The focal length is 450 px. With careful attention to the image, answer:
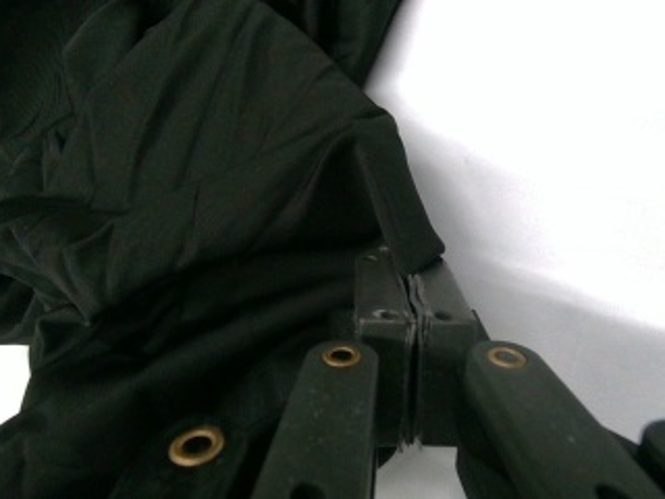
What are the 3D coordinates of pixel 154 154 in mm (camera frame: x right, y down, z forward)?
(-67, -36, 174)

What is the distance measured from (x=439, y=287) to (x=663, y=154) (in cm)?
6.8

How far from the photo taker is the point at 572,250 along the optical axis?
10.7 centimetres

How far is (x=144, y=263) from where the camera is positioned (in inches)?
6.09

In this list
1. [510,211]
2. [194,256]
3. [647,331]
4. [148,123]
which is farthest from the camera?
[148,123]

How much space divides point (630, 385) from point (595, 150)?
0.058 m

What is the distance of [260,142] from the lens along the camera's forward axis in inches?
6.18

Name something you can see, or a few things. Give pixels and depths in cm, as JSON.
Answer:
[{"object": "black cloth", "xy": [171, 156], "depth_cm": 17.1}]

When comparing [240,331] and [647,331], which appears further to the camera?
[240,331]

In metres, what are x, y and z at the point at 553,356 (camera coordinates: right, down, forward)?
(0.050, 0.024, 0.101)

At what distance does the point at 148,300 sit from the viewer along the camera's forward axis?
153mm

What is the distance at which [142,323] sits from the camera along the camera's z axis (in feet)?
0.489

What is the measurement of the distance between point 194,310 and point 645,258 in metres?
0.125

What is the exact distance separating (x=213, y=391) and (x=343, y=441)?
0.272ft

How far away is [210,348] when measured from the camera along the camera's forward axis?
130mm

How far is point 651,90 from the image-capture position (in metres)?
0.111

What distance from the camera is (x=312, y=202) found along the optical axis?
0.427ft

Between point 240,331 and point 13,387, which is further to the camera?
point 13,387
